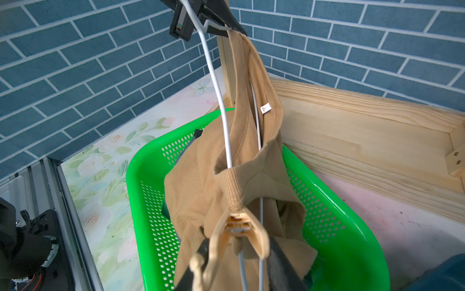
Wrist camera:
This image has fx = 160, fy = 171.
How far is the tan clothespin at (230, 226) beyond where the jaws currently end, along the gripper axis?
6 mm
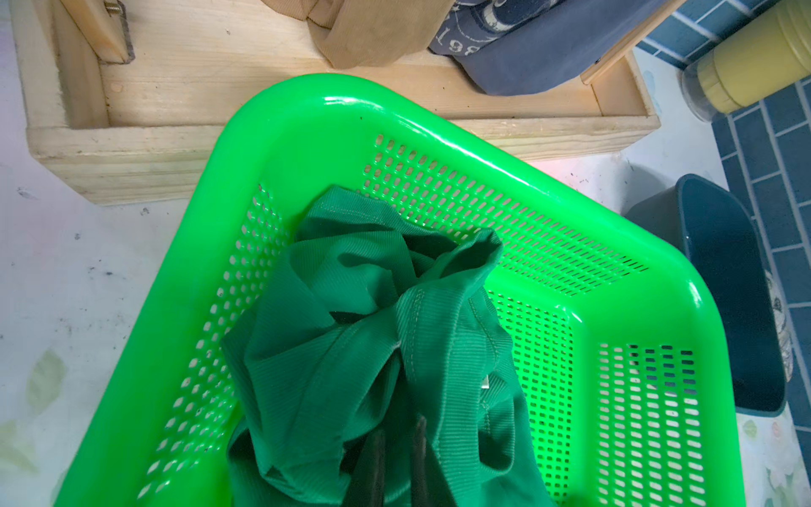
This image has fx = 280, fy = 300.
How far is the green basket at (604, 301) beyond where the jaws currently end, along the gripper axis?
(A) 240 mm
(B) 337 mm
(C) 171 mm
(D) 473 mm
(C) 171 mm
